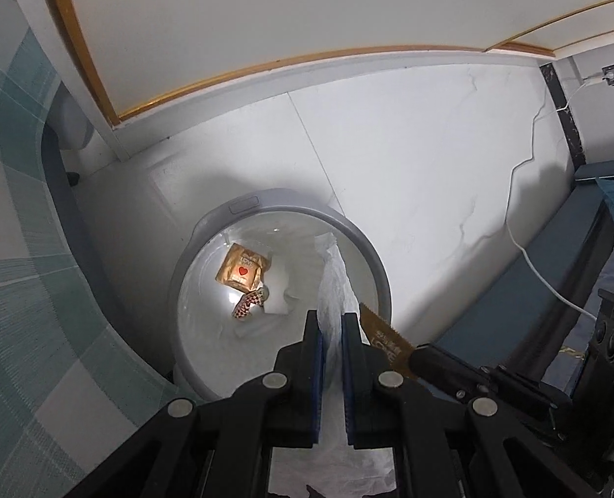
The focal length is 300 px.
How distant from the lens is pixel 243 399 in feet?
0.224

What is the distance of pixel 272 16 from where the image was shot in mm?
225

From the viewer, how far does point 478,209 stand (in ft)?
2.125

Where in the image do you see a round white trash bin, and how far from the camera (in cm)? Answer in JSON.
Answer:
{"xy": [370, 251], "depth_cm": 27.4}

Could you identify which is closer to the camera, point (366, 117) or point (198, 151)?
point (198, 151)

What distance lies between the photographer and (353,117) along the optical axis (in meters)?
0.521

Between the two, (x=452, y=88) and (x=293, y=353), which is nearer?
(x=293, y=353)

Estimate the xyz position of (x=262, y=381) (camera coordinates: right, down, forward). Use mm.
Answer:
(-12, 35, 75)

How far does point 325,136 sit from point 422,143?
22.8 cm

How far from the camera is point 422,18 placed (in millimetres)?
312

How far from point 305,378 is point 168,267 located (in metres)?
0.405

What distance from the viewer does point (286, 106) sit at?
474 mm

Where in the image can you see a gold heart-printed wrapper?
[242, 274]

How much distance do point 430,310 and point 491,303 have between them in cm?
15.5

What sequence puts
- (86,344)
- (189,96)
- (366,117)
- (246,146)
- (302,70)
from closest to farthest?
(86,344), (189,96), (302,70), (246,146), (366,117)

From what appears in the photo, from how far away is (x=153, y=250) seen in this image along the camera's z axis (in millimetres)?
414

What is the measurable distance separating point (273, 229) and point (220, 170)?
19.8 cm

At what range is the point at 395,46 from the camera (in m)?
0.403

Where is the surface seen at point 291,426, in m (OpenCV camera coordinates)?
(-0.005, 0.043, 0.064)

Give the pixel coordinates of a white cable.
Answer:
(559, 296)

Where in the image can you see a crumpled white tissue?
(335, 291)
